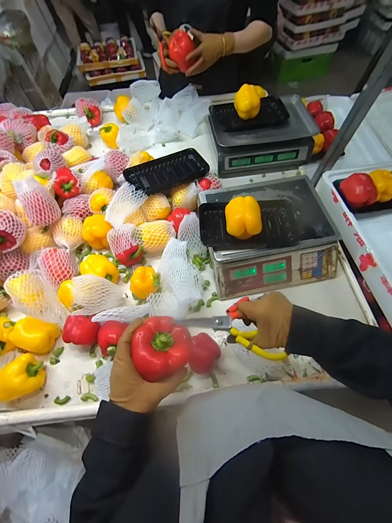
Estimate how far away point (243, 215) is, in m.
0.530
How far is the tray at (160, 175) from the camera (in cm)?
73.2
